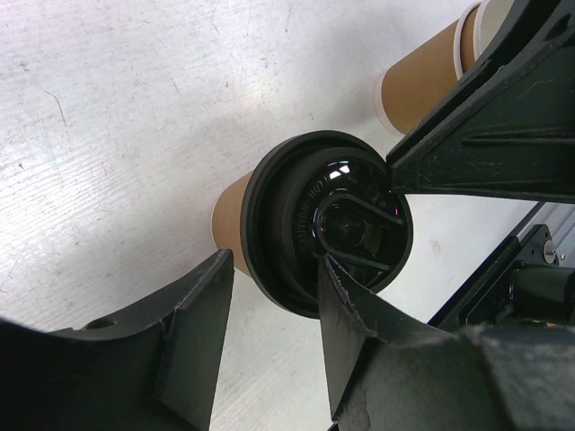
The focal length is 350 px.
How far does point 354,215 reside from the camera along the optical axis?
0.523 feet

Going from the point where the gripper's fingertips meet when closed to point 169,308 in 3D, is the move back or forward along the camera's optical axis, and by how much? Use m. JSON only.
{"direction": "back", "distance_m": 0.064}

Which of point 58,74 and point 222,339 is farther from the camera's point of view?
point 58,74

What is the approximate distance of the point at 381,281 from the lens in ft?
0.533

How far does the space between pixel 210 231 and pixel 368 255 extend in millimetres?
115

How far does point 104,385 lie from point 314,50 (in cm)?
28.5

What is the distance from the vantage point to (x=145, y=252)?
0.216 m

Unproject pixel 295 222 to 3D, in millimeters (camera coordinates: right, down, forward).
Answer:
(4, 1, 145)

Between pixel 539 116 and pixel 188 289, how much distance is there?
0.464ft

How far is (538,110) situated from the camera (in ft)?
0.434

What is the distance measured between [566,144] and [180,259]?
0.206m

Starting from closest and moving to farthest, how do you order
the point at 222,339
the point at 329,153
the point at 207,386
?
the point at 207,386, the point at 222,339, the point at 329,153

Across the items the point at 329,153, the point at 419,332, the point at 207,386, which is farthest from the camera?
the point at 329,153

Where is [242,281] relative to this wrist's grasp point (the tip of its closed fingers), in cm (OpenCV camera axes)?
(-2.5, 2.6, 9.7)

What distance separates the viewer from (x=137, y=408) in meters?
0.063

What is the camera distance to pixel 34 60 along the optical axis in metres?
0.191

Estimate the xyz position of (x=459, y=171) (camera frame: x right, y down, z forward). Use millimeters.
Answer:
(75, -21, 151)

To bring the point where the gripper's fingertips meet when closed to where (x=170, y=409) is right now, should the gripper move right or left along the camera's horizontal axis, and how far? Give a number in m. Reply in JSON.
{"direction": "left", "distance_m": 0.019}

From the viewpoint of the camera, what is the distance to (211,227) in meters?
0.237

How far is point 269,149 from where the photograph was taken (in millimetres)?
260

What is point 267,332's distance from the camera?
255 mm

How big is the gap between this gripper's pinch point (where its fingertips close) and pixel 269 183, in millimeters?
32

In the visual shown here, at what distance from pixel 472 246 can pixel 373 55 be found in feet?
0.731

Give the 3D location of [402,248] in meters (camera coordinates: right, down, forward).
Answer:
(0.056, 0.014, 0.167)

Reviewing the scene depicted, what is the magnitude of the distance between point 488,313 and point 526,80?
315 mm

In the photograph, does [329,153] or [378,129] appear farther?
[378,129]

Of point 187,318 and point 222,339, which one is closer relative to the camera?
point 187,318
